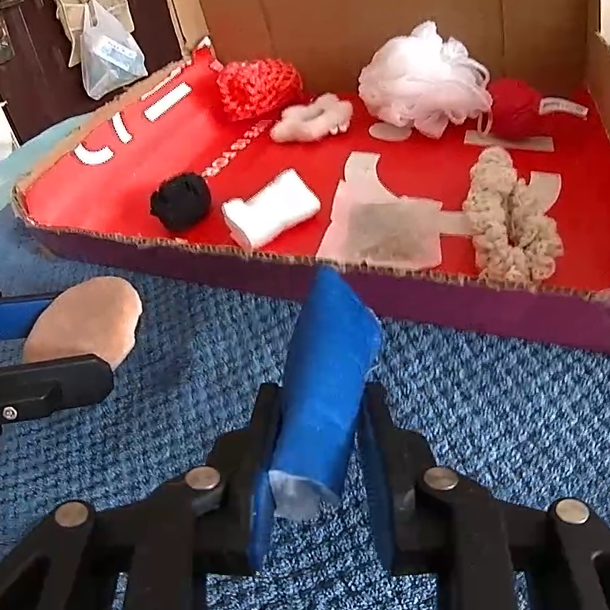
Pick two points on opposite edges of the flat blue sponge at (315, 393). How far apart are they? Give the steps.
Actual size ≈ 2.0 cm
Edges: (282, 385), (360, 406)
Size in pixels = √((360 − 282)² + (406 − 385)²) = 81 px
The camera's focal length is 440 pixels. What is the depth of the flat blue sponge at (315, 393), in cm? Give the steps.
Distance from the camera = focal length × actual size ÷ size in pixels = 440 × 2.0 ÷ 81 = 10.9 cm
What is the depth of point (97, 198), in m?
0.285
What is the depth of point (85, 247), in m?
0.231
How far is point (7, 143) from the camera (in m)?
0.913
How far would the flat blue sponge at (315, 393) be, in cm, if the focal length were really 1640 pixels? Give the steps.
Distance from the camera = focal length × actual size ÷ size in pixels = 1640 × 2.0 ÷ 81 = 40.5 cm
